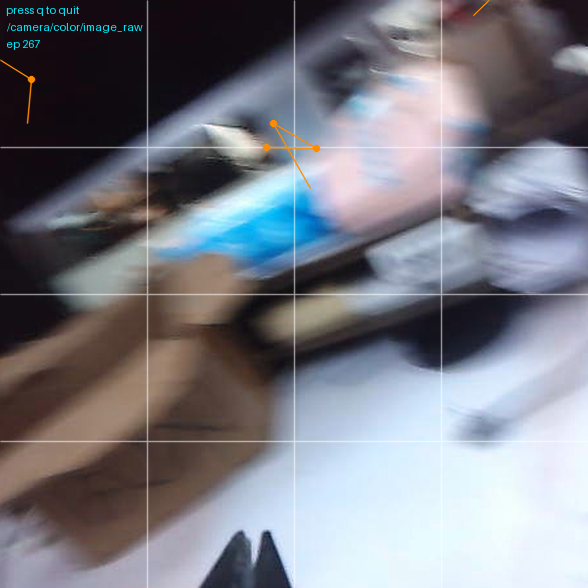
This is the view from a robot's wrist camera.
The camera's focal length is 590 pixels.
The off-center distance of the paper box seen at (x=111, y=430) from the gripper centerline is 12.3 cm to the left.
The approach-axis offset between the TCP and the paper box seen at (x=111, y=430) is 21.5 cm.
